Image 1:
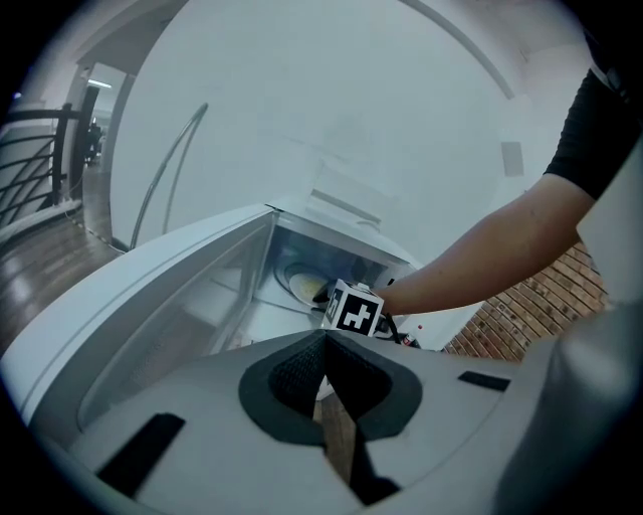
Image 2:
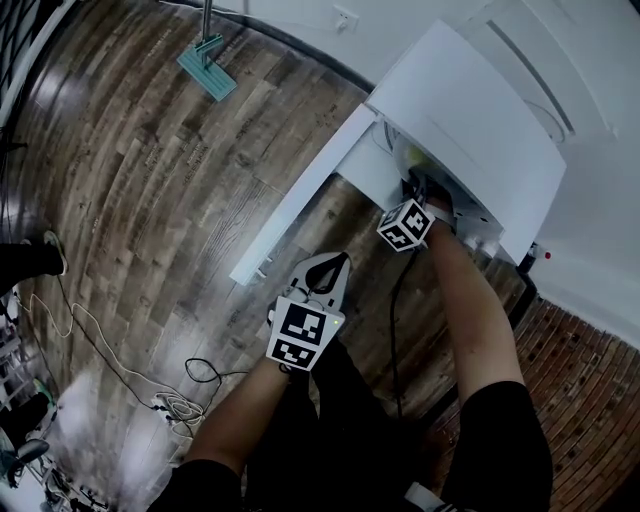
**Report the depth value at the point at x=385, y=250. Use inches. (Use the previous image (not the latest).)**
13 in, roughly.

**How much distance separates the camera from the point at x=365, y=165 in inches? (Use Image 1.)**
The point at x=365, y=165 sits about 21 in away.

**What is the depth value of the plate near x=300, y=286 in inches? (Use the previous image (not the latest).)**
Roughly 17 in.

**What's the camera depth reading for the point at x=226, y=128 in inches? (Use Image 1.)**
The point at x=226, y=128 sits about 17 in away.

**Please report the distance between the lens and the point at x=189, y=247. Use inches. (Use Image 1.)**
I'd say 3 in.

